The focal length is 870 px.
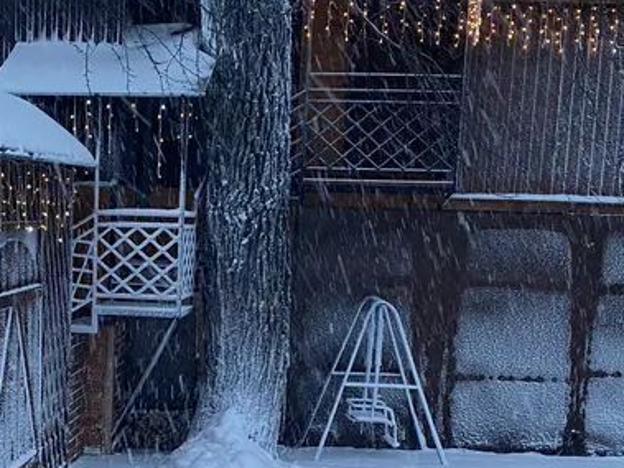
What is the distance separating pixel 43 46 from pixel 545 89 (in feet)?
13.0

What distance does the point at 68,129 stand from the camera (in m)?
6.68

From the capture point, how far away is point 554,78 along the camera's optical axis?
7.35 meters

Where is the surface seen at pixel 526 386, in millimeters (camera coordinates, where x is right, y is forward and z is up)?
(1686, 7730, -1244)

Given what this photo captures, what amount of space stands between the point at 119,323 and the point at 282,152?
1845mm

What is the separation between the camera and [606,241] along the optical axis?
771 cm

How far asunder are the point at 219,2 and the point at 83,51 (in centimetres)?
136

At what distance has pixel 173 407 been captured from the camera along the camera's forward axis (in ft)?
23.2

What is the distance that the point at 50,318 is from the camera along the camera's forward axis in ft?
19.2

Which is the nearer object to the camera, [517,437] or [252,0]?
[252,0]

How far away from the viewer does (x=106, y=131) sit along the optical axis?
22.7 feet

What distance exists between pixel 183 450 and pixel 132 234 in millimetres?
1600

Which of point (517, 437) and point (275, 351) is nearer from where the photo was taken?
point (275, 351)

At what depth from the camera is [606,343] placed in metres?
7.81

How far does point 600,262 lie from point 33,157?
15.8 feet

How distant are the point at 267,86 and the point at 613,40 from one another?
9.38 ft

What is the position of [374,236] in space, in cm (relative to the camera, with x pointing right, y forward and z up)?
(47, 735, -2)

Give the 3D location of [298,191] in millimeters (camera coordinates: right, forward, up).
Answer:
(-129, 7115, 337)

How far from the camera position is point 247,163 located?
20.8ft

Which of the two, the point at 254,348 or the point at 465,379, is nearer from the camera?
the point at 254,348

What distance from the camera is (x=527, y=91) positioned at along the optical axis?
7319mm
